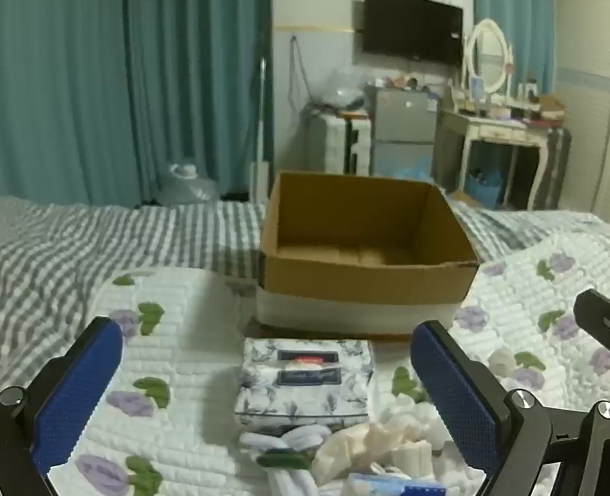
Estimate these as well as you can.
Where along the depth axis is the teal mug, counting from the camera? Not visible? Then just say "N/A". N/A
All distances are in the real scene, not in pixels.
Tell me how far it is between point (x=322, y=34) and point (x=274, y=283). 201.3 cm
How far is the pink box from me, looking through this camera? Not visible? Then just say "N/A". N/A
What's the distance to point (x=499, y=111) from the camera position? 190.3 cm
